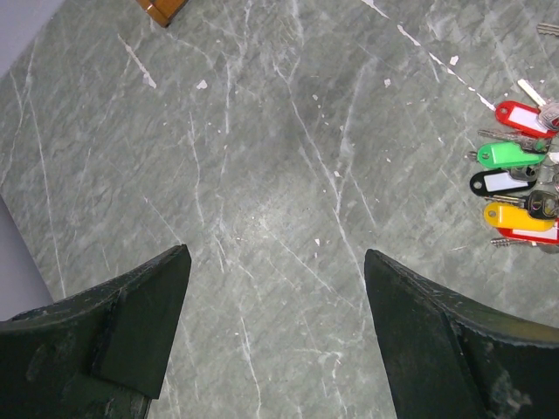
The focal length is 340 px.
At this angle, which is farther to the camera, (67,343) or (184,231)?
(184,231)

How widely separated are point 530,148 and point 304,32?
23.9cm

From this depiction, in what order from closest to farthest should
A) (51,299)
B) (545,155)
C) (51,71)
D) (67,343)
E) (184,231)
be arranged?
(67,343) → (545,155) → (184,231) → (51,299) → (51,71)

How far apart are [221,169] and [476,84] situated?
0.256 metres

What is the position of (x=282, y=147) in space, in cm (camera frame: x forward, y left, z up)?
(35.2, -0.4, 6.6)

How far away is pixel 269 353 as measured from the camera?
336 millimetres

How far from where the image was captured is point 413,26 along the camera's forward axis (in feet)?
1.050

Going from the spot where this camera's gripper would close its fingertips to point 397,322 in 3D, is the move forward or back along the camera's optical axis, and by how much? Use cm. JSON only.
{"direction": "back", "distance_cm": 4.1}

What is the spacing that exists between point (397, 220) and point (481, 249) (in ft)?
0.233

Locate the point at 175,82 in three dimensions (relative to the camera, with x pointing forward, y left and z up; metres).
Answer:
(0.404, 0.122, 0.153)

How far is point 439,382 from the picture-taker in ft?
0.263

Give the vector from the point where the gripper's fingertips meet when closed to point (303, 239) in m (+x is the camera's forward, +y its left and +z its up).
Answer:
(0.186, -0.023, -0.008)

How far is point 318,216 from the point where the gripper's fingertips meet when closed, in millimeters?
188

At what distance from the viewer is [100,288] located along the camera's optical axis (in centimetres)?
9.6

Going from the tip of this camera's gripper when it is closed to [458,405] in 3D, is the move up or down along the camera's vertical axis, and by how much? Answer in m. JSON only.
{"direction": "down", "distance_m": 0.023}

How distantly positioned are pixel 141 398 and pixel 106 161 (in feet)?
1.270

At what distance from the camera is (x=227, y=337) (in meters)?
0.352

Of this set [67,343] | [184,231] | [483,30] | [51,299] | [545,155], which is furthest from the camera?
[51,299]

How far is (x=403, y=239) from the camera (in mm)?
305

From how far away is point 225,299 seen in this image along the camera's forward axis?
356mm

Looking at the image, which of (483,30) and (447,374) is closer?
(447,374)

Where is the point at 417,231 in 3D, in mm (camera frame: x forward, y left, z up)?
(303, -123, -18)

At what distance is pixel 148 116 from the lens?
16.24 inches

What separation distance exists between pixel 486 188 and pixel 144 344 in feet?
0.946

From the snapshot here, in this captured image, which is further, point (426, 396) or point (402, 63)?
point (402, 63)

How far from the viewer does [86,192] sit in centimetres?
43.3

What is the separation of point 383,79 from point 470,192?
5.16 inches
